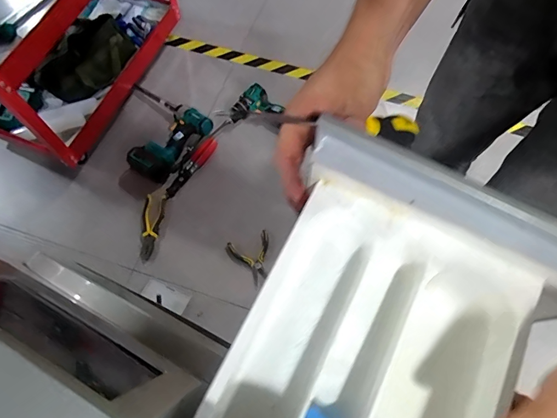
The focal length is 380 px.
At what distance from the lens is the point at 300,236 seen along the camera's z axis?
257mm

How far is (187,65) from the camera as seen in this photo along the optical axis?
1.366 m

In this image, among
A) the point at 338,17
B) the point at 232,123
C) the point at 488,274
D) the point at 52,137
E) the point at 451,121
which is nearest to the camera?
the point at 488,274

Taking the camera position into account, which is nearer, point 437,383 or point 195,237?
point 437,383

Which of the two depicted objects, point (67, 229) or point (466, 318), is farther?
point (67, 229)

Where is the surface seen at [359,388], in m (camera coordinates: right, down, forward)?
(0.053, 0.119, 0.255)

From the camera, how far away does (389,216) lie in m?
0.257

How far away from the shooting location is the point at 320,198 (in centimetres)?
26.1

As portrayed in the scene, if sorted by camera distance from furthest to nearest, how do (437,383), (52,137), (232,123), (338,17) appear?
1. (338,17)
2. (232,123)
3. (52,137)
4. (437,383)

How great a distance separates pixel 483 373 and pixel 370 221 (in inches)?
4.68

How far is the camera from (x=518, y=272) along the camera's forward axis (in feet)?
0.797

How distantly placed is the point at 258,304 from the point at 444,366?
0.147 m

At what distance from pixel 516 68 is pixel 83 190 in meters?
1.084

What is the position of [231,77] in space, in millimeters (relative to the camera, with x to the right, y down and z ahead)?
(-165, -462, 1342)

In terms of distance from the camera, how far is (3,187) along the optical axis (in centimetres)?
131.2

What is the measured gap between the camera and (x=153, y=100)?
1.312 meters

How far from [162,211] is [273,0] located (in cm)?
95.0

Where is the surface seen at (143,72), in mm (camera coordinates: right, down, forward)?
(-466, -471, 1318)

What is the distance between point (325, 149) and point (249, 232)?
859 mm

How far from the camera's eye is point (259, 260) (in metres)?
1.058

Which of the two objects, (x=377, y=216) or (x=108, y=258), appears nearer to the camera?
(x=377, y=216)

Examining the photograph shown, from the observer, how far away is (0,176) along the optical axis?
1.293 m

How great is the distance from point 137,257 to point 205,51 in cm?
81.6
